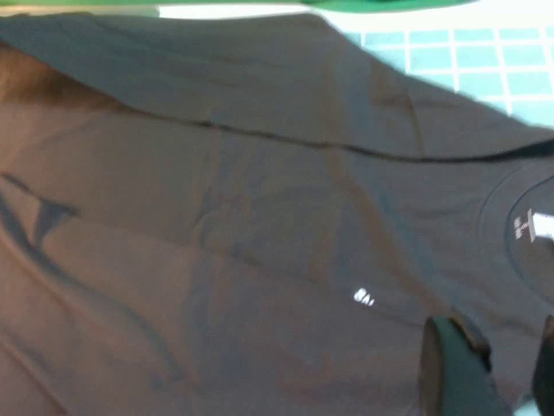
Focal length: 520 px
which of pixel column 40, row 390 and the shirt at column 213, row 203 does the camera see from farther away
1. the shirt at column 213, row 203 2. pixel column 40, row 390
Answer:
1
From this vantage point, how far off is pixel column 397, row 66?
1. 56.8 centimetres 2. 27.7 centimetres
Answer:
1
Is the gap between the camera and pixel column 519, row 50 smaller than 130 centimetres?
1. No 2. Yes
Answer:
2
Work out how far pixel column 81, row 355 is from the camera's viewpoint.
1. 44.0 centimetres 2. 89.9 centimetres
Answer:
1
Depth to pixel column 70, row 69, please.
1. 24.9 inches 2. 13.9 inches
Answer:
1
